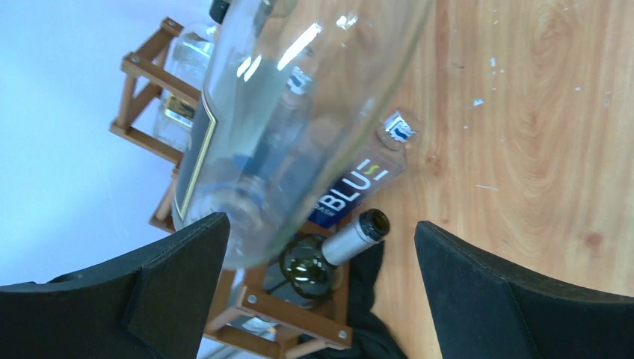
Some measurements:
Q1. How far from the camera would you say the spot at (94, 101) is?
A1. About 50.8 cm.

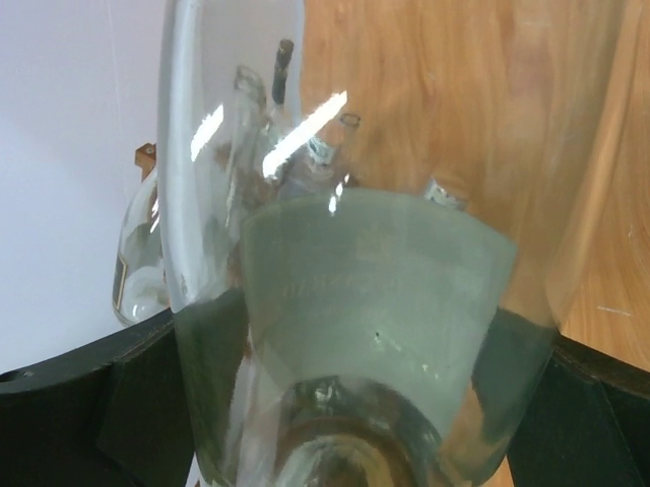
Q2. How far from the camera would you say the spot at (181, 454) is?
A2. About 11.4 cm.

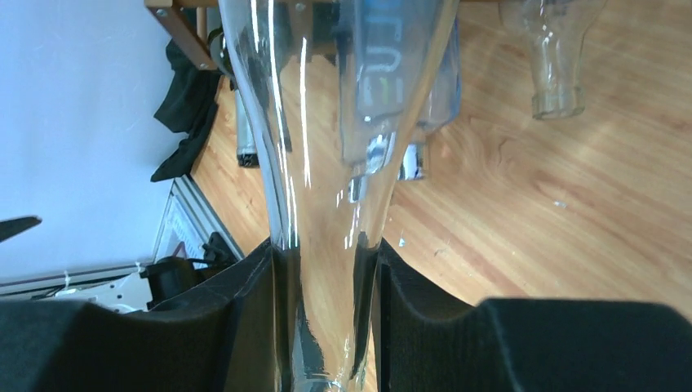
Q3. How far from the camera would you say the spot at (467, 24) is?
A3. About 34.0 cm.

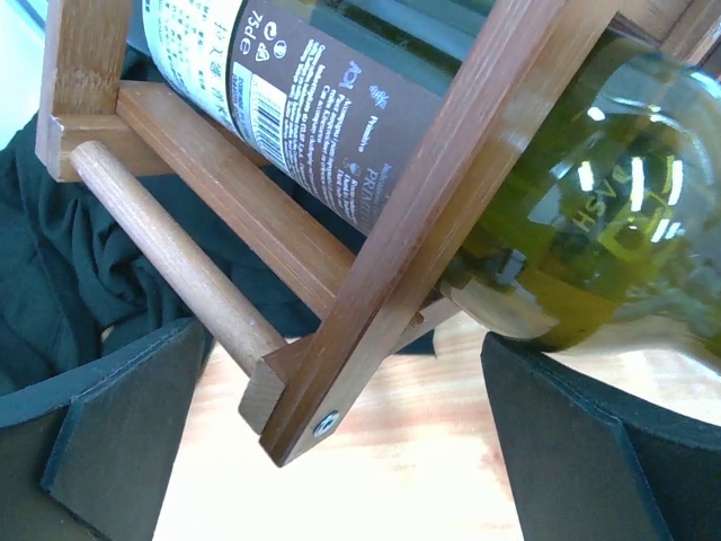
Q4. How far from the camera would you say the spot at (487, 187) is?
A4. About 8.0 cm.

